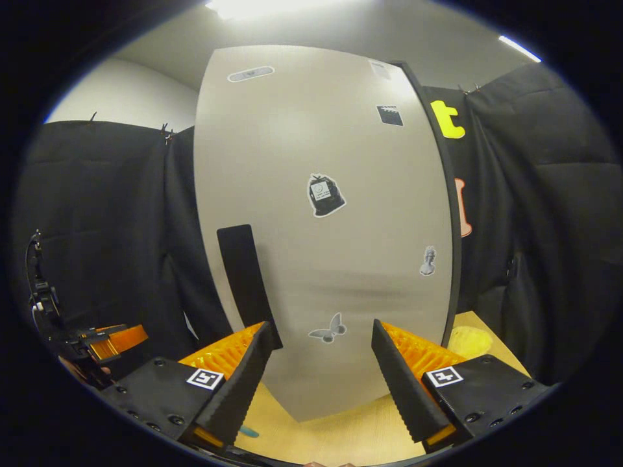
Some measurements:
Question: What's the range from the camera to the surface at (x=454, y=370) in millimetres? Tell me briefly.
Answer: I'd estimate 56 mm.

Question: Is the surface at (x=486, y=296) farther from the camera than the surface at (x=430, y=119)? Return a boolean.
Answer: True

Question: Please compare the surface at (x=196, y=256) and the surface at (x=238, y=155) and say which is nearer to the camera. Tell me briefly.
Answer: The surface at (x=238, y=155) is nearer the lens.

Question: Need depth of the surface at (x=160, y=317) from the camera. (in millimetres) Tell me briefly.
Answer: The surface at (x=160, y=317) sits about 796 mm away.

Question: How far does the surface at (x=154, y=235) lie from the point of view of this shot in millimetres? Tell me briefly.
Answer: Depth: 834 mm.

